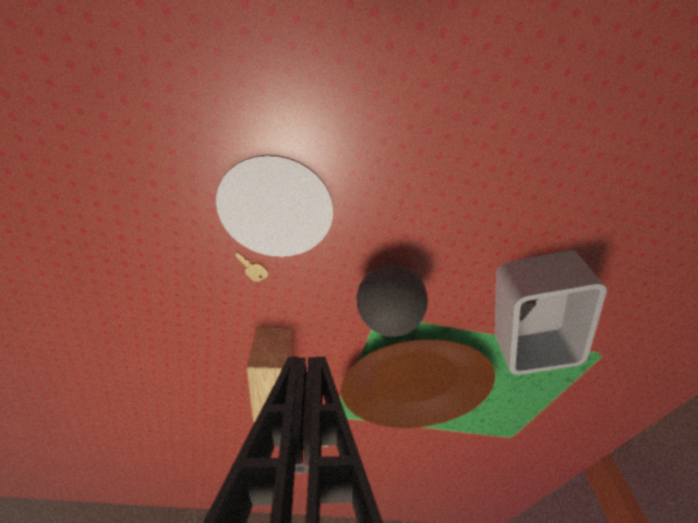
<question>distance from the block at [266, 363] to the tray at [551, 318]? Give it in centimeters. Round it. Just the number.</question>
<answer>31</answer>
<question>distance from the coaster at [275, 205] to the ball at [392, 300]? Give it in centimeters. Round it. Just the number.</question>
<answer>13</answer>
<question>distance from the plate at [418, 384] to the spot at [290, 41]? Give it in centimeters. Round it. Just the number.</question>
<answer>41</answer>
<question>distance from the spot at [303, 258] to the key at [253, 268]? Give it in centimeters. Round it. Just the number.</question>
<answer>5</answer>
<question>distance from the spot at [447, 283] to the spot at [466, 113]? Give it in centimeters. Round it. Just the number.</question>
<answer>17</answer>
